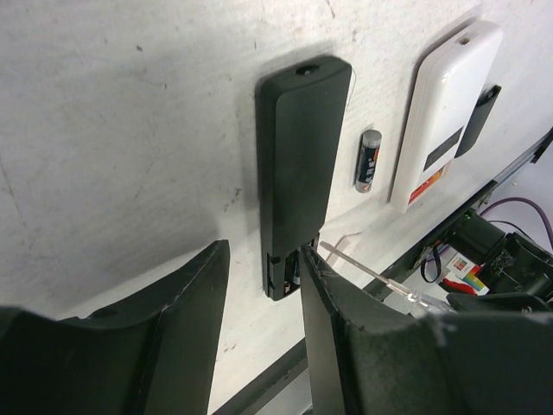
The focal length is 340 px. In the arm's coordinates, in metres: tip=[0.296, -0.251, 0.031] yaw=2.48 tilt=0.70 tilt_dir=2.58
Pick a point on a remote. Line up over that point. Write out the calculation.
Remote: at (298, 147)
Where the gripper would land: (238, 225)
Gap right in the image: about 0.022 m
Gap up in the image: about 0.043 m
Image right, in the arm's axes = (cos(yaw), sin(yaw)) = (cos(2.48), sin(2.48)) = (-0.789, 0.614)
Image up, in the arm's axes = (-sin(yaw), cos(yaw)) = (-0.614, -0.789)
Move = gap right * image right + gap up * image up = 0.022 * (-0.789, 0.614) + 0.043 * (-0.614, -0.789) = (-0.044, -0.020) m
Goal = tip + move = (0.296, -0.251) + (-0.044, -0.020) = (0.252, -0.271) m
Distance to move = sqrt((-0.044)^2 + (-0.020)^2) = 0.048 m
Lined up before the move (within 0.02 m)? 0.048 >= 0.02, so no
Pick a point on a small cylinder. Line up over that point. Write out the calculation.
Small cylinder: at (369, 160)
Where the gripper would land: (238, 225)
Gap right in the image: about 0.082 m
Gap up in the image: about 0.003 m
Image right, in the arm's axes = (cos(yaw), sin(yaw)) = (cos(2.48), sin(2.48)) = (-0.789, 0.614)
Image up, in the arm's axes = (-sin(yaw), cos(yaw)) = (-0.614, -0.789)
Move = gap right * image right + gap up * image up = 0.082 * (-0.789, 0.614) + 0.003 * (-0.614, -0.789) = (-0.067, 0.048) m
Goal = tip + move = (0.296, -0.251) + (-0.067, 0.048) = (0.229, -0.203) m
Distance to move = sqrt((-0.067)^2 + 0.048^2) = 0.082 m
Lined up before the move (within 0.02 m)? 0.082 >= 0.02, so no
